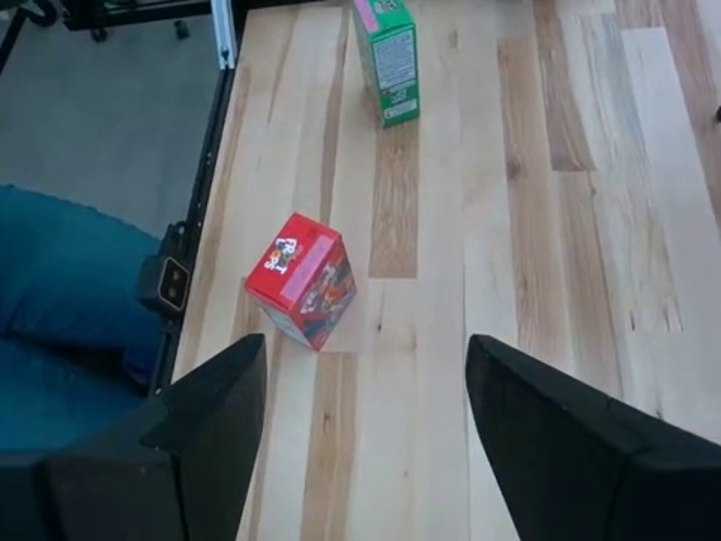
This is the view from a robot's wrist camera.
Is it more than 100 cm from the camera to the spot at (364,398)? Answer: Nope.
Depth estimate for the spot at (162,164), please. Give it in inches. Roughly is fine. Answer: 65 in.
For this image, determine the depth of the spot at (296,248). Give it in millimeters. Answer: 362 mm.
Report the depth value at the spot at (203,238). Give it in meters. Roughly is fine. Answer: 0.52 m.
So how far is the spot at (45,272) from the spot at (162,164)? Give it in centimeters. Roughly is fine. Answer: 114 cm.
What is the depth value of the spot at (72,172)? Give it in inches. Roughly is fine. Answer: 67 in.
